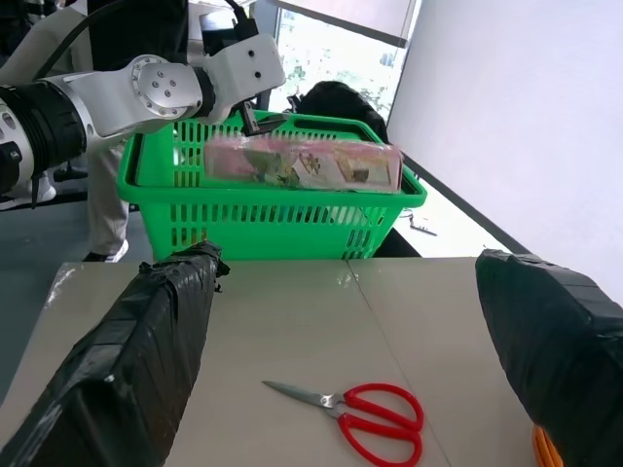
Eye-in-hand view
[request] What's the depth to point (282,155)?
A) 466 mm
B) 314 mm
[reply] A
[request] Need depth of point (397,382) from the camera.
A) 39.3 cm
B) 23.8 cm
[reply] A
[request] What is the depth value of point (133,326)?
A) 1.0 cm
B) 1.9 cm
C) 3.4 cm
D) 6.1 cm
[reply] D
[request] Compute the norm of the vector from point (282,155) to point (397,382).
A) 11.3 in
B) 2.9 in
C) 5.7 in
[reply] A
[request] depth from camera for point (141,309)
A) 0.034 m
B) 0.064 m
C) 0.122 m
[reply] B
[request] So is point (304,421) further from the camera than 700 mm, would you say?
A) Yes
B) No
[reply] B
